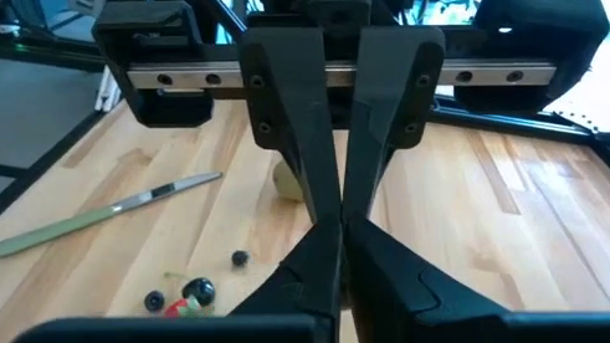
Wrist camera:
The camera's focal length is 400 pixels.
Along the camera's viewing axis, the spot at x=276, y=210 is forty-three centimetres out.
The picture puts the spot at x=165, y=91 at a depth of nineteen centimetres.
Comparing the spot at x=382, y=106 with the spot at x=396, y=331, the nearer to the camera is the spot at x=396, y=331.
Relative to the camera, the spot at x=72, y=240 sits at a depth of thirty-seven centimetres.
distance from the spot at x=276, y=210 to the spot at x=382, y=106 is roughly thirty-one centimetres
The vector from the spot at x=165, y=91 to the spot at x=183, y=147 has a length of thirty-three centimetres.
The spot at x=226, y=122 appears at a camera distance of fifty-seven centimetres.
